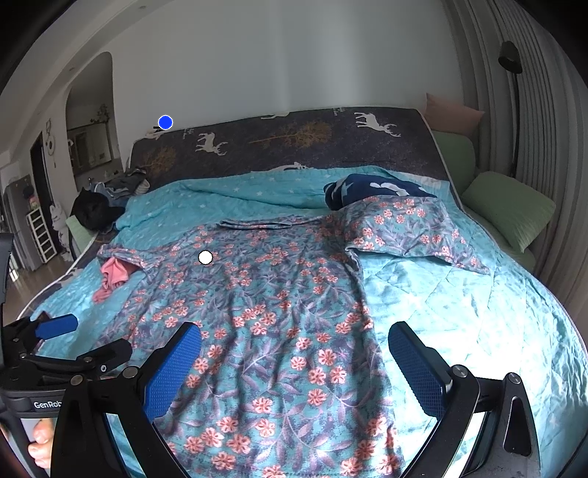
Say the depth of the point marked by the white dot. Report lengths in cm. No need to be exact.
about 43 cm

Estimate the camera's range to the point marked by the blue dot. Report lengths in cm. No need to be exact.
about 122 cm

